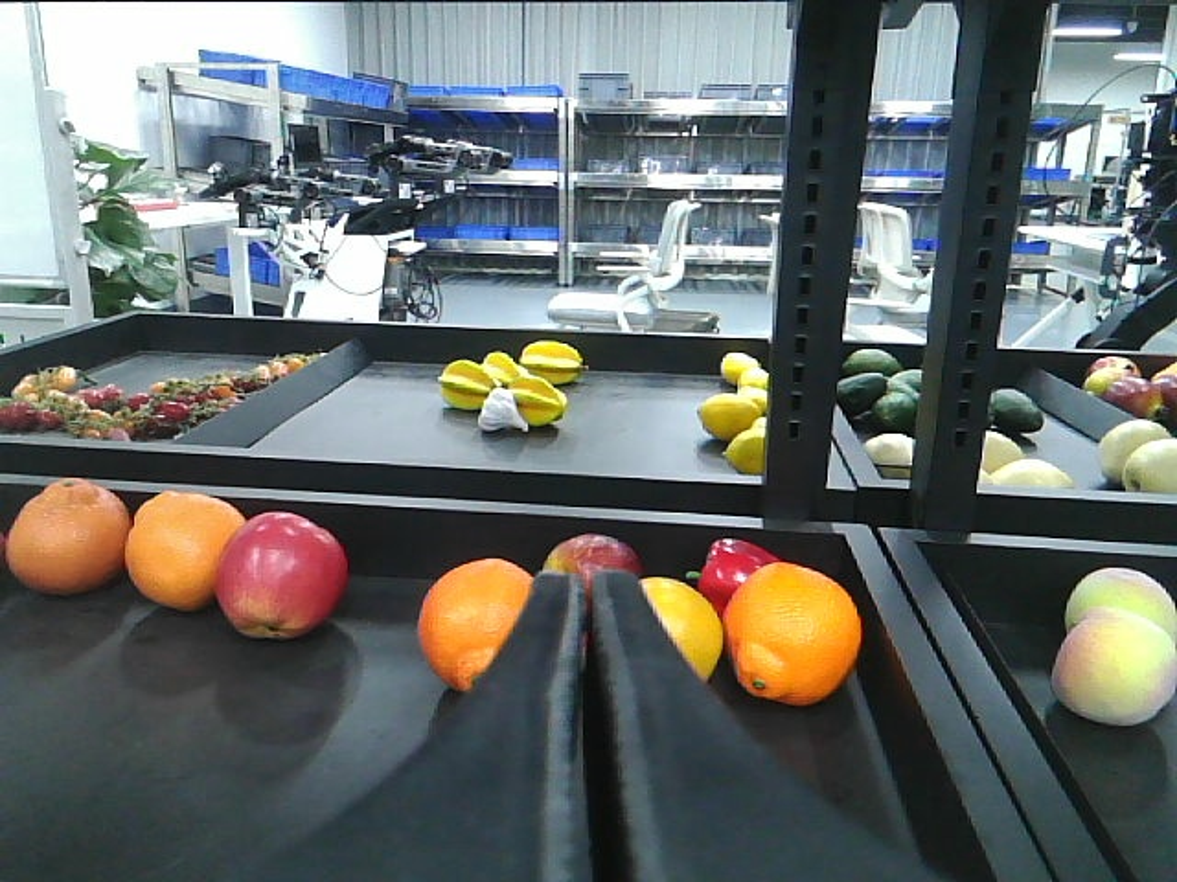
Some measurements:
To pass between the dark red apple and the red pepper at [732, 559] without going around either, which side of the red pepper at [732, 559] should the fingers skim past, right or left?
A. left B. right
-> A
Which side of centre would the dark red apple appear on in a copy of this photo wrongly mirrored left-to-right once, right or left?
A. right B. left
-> A
